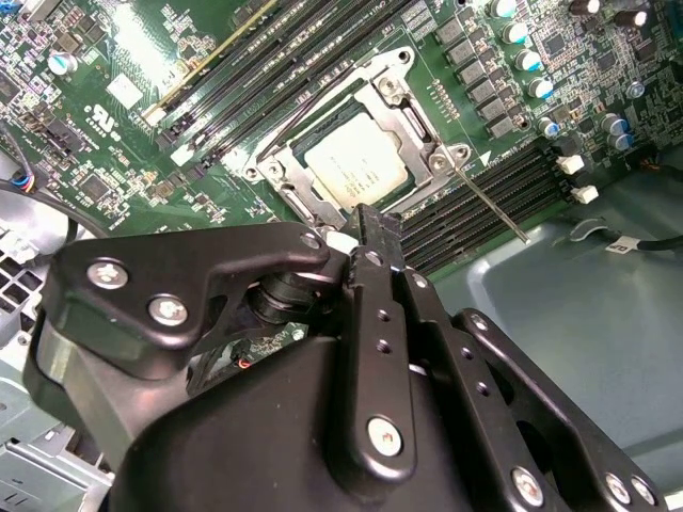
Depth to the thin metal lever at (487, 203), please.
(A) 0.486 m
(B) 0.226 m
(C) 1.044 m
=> (B)
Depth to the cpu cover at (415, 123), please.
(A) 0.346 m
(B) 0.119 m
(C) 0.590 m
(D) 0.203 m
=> (D)
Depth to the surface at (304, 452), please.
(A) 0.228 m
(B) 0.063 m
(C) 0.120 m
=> (B)
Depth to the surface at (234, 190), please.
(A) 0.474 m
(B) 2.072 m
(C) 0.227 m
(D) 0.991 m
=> (C)
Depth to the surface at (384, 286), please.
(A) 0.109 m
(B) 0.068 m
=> (A)
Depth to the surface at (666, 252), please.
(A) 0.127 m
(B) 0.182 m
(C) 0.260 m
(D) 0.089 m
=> (B)
